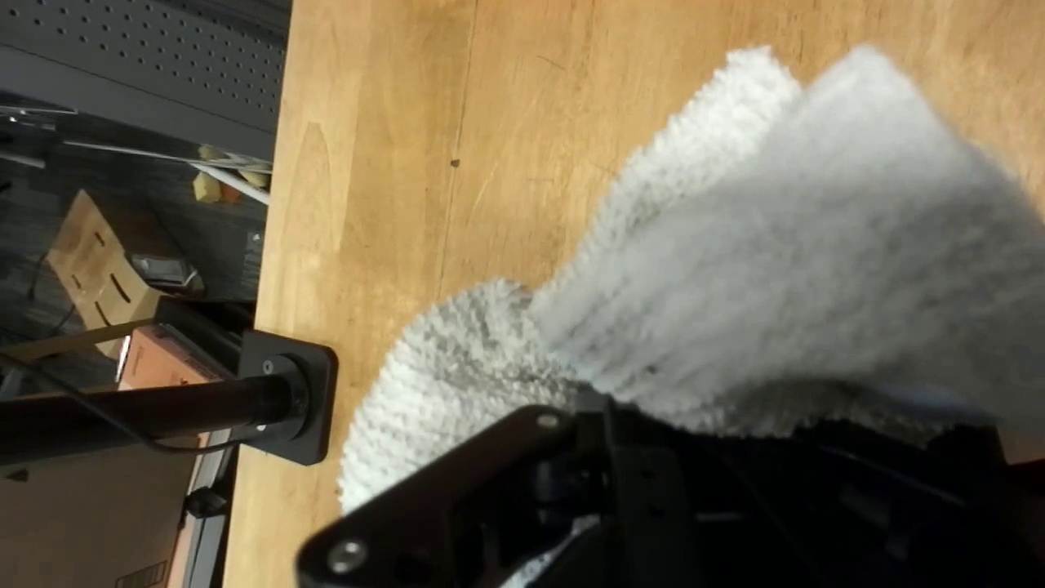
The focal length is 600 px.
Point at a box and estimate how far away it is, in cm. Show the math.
Pixel: (117, 262)
Edge pixels: (63, 286), (162, 229)
Size in the image = √((162 − 63)² + (286 − 229)²) = 114 px
Physical size ≈ 35.5 cm
Depth = focal length × physical size ÷ size in the image = 600 × 35.5 ÷ 114 = 186.8 cm
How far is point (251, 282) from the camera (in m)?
1.815
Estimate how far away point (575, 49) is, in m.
0.318
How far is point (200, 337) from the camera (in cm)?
108.9
